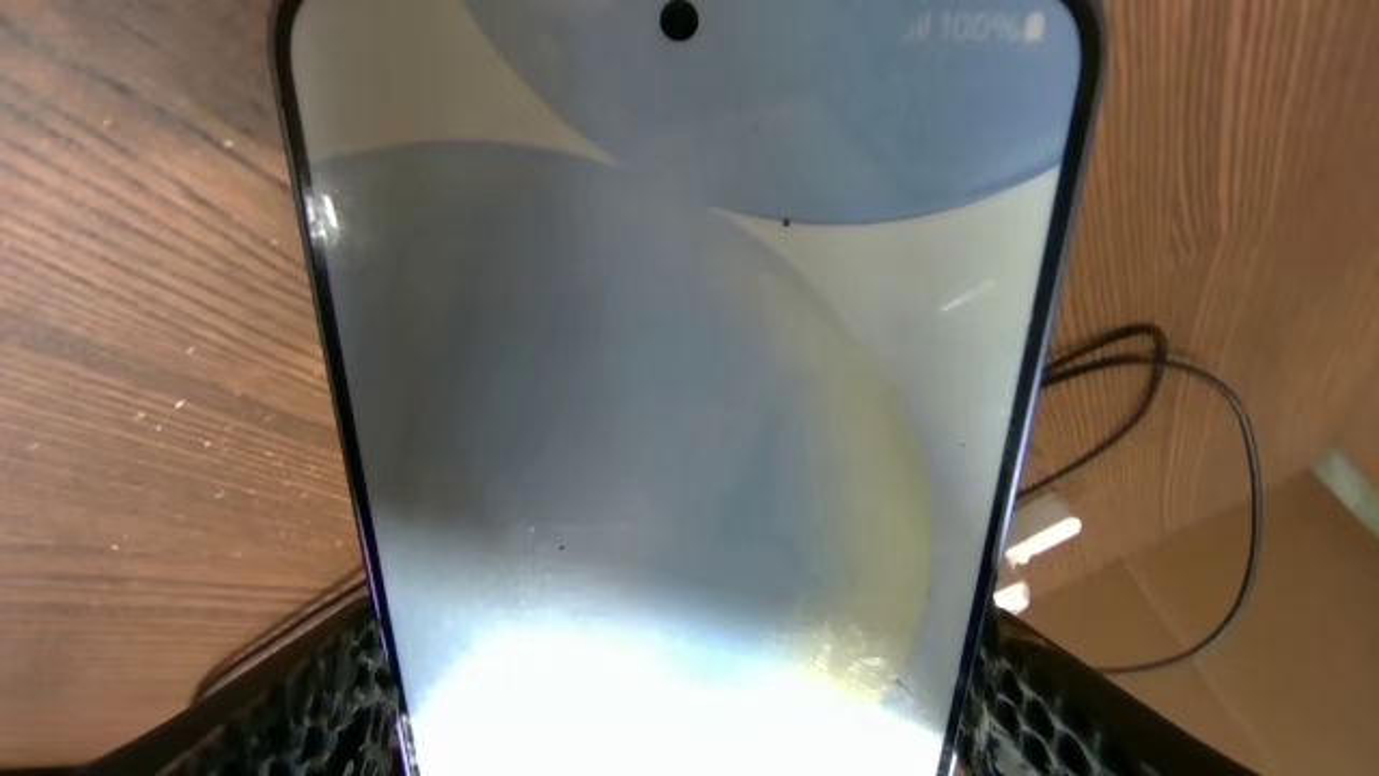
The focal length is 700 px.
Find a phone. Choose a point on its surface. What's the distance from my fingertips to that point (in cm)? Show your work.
Where the fingertips would meet: pixel (684, 637), depth ≈ 9.5 cm
Phone: pixel (686, 218), depth ≈ 6.7 cm
Forward = object depth - fingertip depth = 6.7 - 9.5 = -2.8 cm
Right of the fingertips ≈ 0.0 cm
Down from the fingertips ≈ -5.0 cm
Total distance = sqrt(forward^2 + right^2 + down^2) = sqrt((-2.8)^2 + 0.0^2 + (-5.0)^2) = 5.7 cm
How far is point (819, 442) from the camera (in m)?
0.074
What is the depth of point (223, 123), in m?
0.141
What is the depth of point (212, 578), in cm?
26.5
